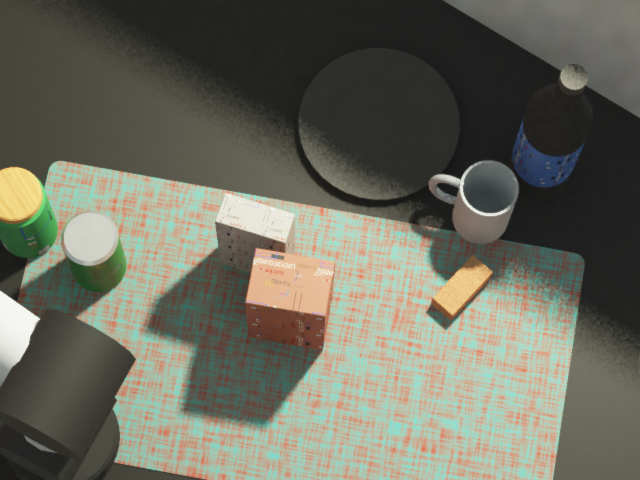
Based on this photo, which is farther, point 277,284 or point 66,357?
point 277,284

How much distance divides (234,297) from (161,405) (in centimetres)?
15.7

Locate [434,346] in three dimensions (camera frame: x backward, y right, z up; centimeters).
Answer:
(-227.9, 13.7, -12.7)

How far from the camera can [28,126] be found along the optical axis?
2.35m

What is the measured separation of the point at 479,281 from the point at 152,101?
464 millimetres

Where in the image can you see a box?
(461,287)

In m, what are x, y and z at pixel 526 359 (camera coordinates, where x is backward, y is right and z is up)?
(-2.276, 0.246, -0.142)

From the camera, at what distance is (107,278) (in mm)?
2244

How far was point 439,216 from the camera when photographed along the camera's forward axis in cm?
232.8

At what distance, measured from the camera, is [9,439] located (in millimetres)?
2096

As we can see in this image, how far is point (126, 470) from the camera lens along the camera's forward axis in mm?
2231

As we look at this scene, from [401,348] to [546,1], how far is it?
0.44 metres

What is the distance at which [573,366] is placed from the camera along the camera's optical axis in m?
2.28

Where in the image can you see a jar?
[25,214]

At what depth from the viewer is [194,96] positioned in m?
2.37

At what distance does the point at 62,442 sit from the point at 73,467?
32.1cm

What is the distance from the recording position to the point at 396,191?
2322mm

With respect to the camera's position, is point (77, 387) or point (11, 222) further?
point (11, 222)

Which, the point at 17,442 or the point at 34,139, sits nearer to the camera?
the point at 17,442
